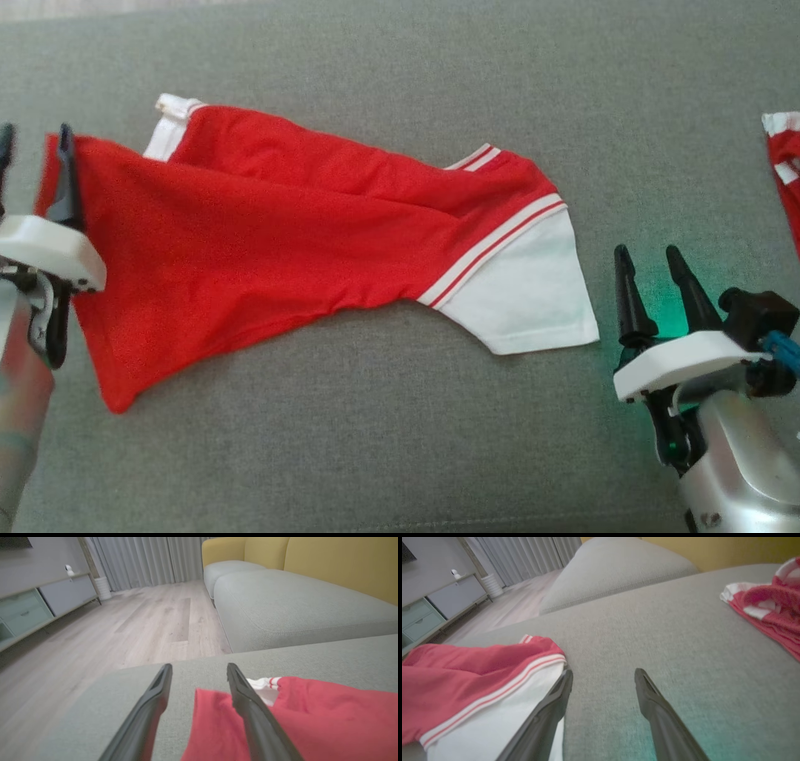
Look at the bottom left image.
### Check whether the distance from the camera to the low cabinet @ x=47, y=602 exceeds 300 centimetres. Yes or no?
No.

### Check whether the distance from the camera to the spot at x=140, y=609 exceeds 500 centimetres. Yes or no?
No.

### Check whether the distance from the camera to the spot at x=108, y=650 exceeds 66 centimetres. Yes or no?
Yes.

### Check whether the distance from the camera to the spot at x=361, y=665 exceeds 37 centimetres. Yes or no?
No.

### Check whether the distance from the camera to the spot at x=308, y=671 exceeds 20 centimetres. Yes or no?
Yes.

### Check whether the distance from the camera to the spot at x=41, y=546 exceeds 140 centimetres. Yes or no?
Yes.

